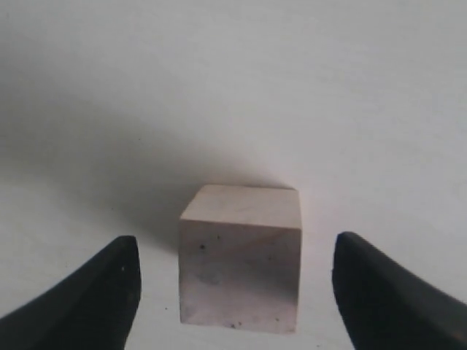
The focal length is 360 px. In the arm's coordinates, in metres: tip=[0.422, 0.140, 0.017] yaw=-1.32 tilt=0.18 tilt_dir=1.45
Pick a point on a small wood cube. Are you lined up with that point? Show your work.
Small wood cube: pixel (241, 251)
Where the gripper would land: (237, 262)
Offset right in the picture ≈ 0.001 m
Offset up in the picture ≈ 0.006 m
Picture right, in the arm's axes = (cos(yaw), sin(yaw)) = (cos(-1.32), sin(-1.32)) = (0.248, -0.969)
Picture up, in the arm's axes = (-sin(yaw), cos(yaw)) = (0.969, 0.248)
Move = offset right * picture right + offset up * picture up = 0.001 * (0.248, -0.969) + 0.006 * (0.969, 0.248) = (0.006, 0.001) m
Target = tip + move = (0.422, 0.140) + (0.006, 0.001) = (0.428, 0.141) m
Length of the move = sqrt(0.006^2 + 0.001^2) = 0.006 m
Lined up (within 0.02 m)? 0.006 < 0.02, so yes
